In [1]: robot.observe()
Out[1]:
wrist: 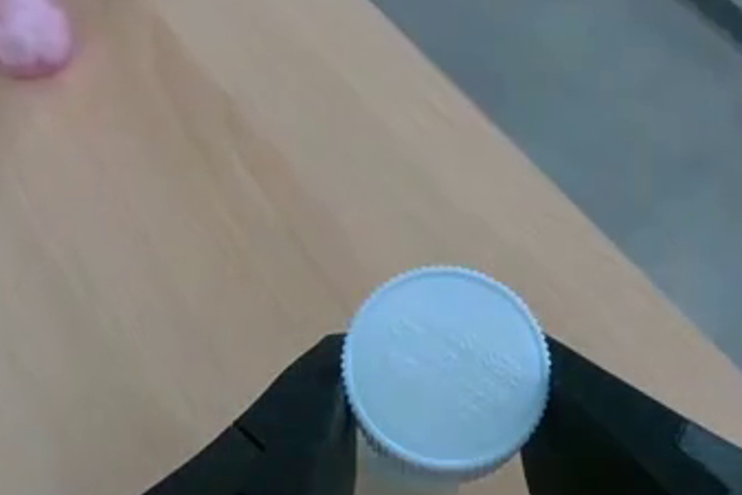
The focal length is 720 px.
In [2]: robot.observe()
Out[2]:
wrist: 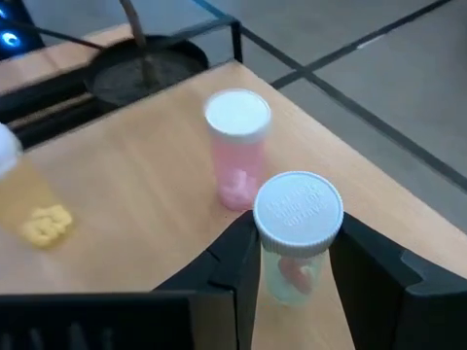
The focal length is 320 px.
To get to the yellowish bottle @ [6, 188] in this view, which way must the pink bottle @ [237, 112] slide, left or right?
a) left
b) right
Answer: a
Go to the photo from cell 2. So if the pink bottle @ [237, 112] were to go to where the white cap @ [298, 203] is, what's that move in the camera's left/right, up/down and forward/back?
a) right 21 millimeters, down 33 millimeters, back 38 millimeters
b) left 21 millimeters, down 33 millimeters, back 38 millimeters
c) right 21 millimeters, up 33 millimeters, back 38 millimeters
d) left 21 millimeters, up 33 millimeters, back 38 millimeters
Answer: a
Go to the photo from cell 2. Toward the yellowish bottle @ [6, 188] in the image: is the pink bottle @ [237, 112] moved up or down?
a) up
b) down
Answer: b
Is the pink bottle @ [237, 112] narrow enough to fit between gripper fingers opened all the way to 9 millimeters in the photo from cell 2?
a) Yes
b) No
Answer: b
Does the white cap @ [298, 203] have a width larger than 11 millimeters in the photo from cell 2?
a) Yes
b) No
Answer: a
